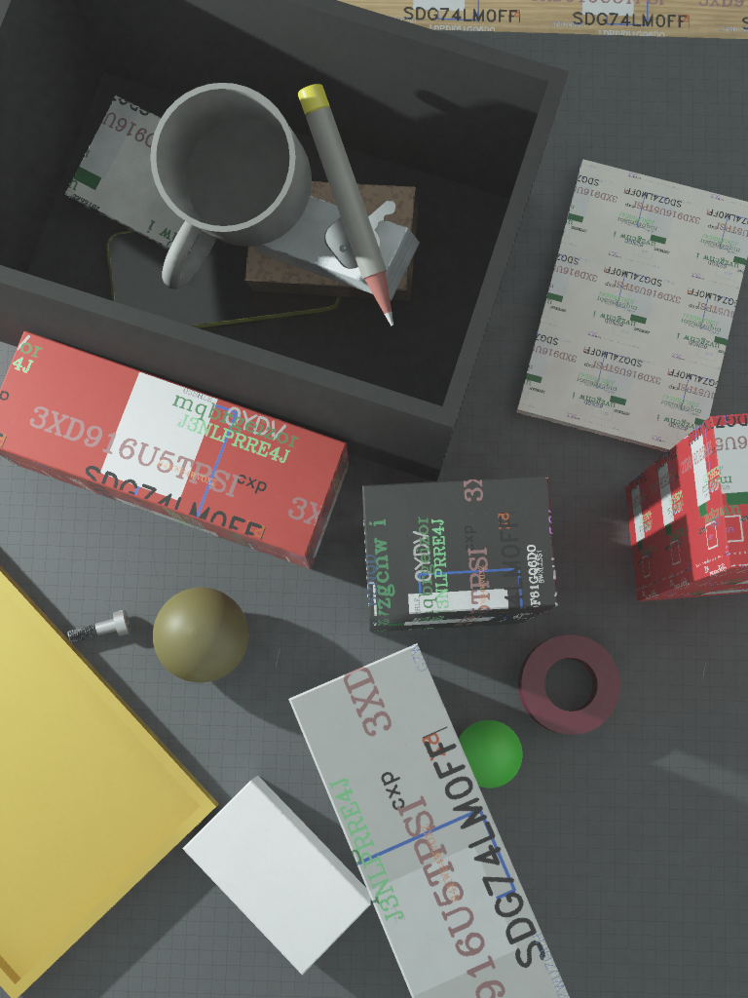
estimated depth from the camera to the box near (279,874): 74.6 centimeters
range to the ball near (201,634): 75.8 centimeters
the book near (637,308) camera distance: 83.7 centimeters
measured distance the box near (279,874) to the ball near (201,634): 14.3 centimeters
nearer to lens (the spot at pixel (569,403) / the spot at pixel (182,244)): The spot at pixel (182,244)
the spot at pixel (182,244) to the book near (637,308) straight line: 30.1 centimeters
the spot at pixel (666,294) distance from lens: 83.8 centimeters
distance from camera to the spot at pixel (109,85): 86.5 centimeters
